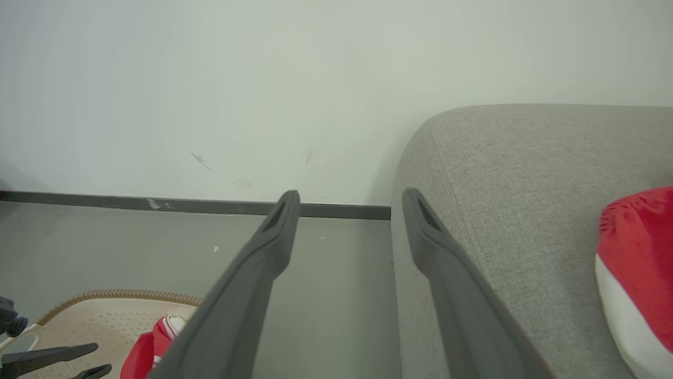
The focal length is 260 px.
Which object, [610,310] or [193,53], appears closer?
[610,310]

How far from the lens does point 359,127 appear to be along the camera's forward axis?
0.470 meters

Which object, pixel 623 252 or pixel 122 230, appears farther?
pixel 122 230

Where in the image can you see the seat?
(526,183)

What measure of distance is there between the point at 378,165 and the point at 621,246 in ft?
1.341

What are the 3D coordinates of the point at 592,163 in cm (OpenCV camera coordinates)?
(22.6, -4.1, 22.3)

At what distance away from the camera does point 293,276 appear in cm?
53.7

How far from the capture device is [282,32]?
14.99 inches

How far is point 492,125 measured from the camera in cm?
29.6

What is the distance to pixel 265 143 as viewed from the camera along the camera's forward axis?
0.518 m

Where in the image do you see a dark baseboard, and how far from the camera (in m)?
(157, 205), 0.677 m

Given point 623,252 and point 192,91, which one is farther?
point 192,91

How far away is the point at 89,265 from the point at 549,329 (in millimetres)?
784

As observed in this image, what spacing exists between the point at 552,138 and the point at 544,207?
0.110 m

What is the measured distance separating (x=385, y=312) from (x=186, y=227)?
1.704 feet

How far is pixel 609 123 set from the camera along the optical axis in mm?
280

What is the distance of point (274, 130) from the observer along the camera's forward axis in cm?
49.5

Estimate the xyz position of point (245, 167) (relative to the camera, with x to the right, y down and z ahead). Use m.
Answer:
(-0.206, -0.091, 0.567)

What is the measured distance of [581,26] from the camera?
1.083 ft
